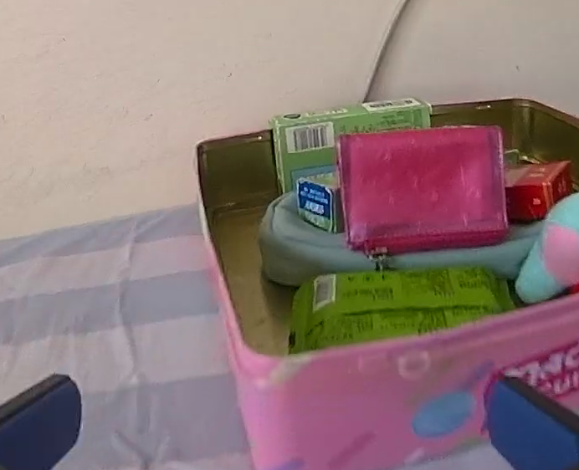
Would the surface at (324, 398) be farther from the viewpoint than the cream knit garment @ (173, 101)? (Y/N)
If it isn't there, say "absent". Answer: absent
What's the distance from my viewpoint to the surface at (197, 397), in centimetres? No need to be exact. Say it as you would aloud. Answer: Thirty-one centimetres.
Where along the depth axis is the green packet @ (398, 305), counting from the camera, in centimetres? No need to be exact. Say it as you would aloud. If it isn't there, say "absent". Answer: Thirty-one centimetres.
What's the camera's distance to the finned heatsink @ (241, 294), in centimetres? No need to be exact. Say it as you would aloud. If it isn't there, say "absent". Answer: absent
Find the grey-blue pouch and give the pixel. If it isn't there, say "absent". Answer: (298, 255)
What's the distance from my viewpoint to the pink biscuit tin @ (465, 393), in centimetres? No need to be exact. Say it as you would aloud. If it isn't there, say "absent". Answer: Twenty-four centimetres.
